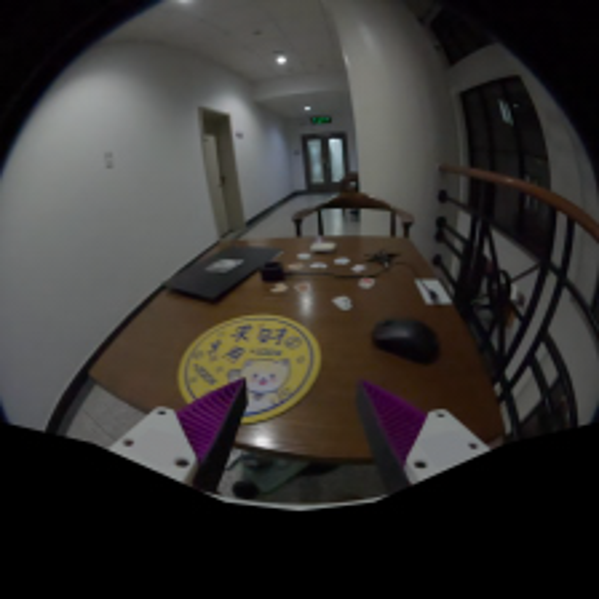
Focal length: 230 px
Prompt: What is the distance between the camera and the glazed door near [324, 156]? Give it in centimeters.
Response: Approx. 585.0 centimeters.

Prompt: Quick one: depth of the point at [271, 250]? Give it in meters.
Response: Approx. 0.725 meters.

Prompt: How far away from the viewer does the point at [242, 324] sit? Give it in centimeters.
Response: Approx. 41.7 centimeters.

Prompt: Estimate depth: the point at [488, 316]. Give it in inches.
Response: Approx. 76.5 inches.

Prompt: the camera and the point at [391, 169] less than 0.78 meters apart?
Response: No.

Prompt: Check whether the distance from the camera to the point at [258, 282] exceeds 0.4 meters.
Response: Yes.

